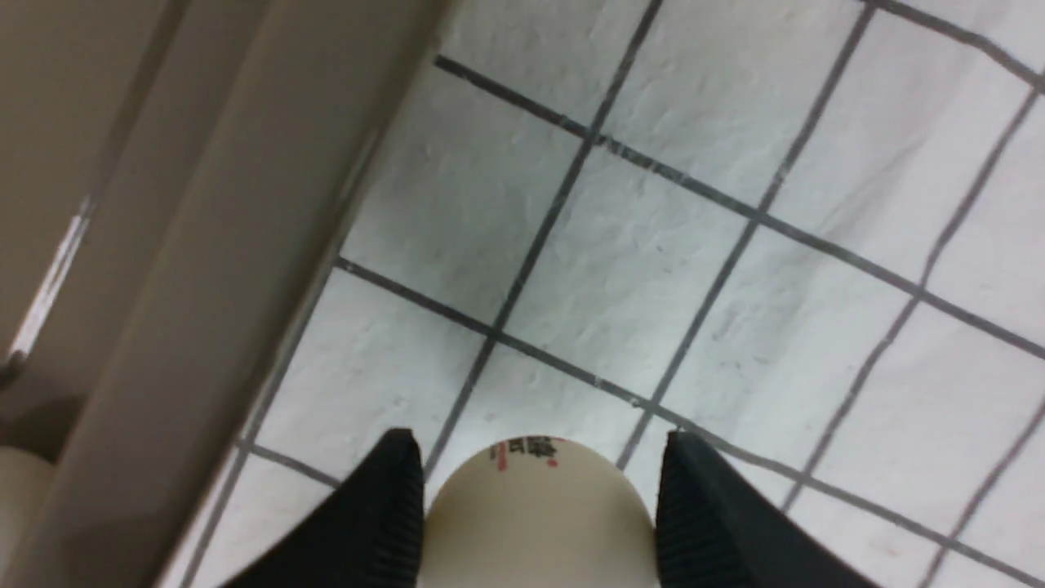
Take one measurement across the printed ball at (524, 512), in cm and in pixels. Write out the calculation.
Physical size ≈ 3.1 cm
Opposite edges: (429, 512), (647, 512)
Size in pixels = 647 − 429 = 218 px
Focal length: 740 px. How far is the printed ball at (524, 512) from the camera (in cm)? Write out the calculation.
Depth = focal length × physical size / size in pixels = 740 × 3.1 / 218 = 10.5 cm
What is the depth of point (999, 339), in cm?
15.6
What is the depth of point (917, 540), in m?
0.164
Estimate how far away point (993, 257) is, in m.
0.152
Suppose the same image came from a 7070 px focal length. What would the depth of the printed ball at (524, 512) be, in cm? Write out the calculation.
Depth = focal length × physical size / size in pixels = 7070 × 3.1 / 218 = 100.5 cm
